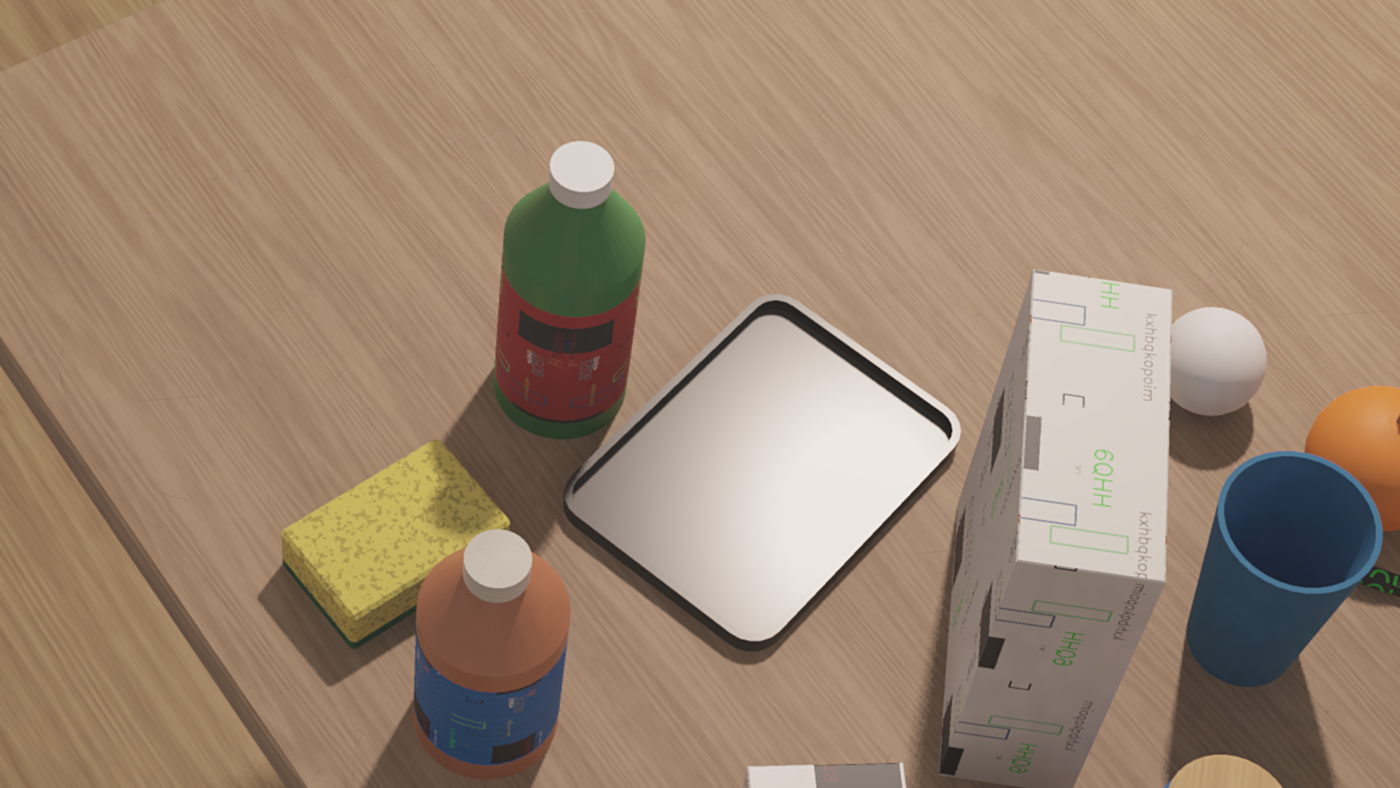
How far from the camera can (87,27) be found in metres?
2.74

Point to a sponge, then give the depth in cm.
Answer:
[386,540], 142.4 cm

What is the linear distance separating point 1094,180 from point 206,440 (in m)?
0.51

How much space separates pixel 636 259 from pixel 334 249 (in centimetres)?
22.0

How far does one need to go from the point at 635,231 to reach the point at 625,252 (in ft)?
0.05

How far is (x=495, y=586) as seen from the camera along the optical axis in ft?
4.21

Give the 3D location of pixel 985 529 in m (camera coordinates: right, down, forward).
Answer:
(0.134, 0.063, 1.373)

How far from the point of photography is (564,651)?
1.34 m

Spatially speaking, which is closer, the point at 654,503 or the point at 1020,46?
the point at 654,503

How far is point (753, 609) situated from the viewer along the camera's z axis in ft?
4.77

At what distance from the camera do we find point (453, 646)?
1.31 m

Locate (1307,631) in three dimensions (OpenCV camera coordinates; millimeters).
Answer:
(292, 114, 1406)

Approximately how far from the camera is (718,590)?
4.788 ft

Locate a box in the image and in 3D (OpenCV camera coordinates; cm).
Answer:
(1059, 531), at (15.4, 5.9, 125.9)

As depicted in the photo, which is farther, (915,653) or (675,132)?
(675,132)

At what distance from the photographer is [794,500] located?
149.3cm

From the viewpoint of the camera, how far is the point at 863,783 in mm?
1382

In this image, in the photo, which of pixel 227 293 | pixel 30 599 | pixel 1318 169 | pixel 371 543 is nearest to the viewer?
pixel 371 543

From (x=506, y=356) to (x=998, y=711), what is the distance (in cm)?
30.9
